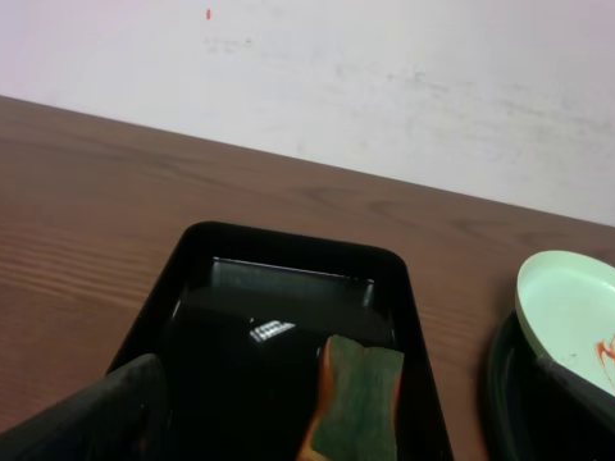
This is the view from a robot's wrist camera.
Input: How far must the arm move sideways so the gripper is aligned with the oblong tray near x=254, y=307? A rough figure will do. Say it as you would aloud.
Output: Left: three inches.
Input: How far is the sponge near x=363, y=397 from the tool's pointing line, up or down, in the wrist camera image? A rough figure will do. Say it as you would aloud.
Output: Down: five inches.
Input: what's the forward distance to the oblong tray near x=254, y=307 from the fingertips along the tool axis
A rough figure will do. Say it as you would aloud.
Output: Eight inches.
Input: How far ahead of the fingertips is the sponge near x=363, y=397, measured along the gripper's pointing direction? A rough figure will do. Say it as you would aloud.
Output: Four inches.
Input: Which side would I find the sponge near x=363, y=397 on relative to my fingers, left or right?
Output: Right.
